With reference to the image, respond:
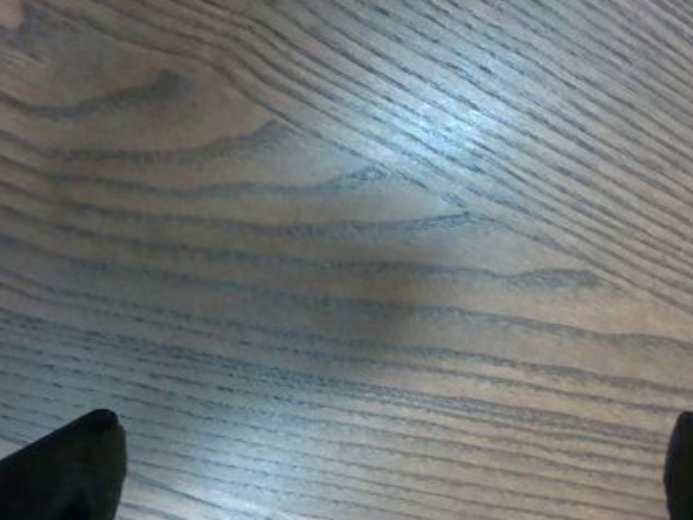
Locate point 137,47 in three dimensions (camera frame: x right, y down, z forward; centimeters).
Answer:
(-5.4, -5.6, 14.4)

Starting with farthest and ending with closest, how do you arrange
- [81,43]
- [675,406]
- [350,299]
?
[675,406]
[350,299]
[81,43]

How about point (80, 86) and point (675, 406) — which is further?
point (675, 406)

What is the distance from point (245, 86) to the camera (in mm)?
149

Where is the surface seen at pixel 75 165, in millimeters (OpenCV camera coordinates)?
(-73, -26, 151)

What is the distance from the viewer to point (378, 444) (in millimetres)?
184

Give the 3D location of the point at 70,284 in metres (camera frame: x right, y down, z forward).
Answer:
(-0.079, 0.007, 0.159)

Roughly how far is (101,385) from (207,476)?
4.5cm

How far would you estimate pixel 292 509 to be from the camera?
0.614ft

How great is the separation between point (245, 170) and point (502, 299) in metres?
0.091

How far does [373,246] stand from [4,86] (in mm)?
107

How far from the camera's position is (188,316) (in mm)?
165

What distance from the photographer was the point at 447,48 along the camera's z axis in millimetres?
150

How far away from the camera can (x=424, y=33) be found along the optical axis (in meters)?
0.149

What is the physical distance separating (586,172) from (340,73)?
0.083 m

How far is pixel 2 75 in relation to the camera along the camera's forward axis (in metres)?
0.143

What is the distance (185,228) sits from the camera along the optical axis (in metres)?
0.158

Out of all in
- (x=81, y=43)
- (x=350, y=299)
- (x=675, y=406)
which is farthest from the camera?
(x=675, y=406)

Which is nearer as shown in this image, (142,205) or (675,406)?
(142,205)

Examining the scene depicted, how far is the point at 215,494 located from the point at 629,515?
0.159 metres

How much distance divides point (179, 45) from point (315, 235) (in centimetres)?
6.3

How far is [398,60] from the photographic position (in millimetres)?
150
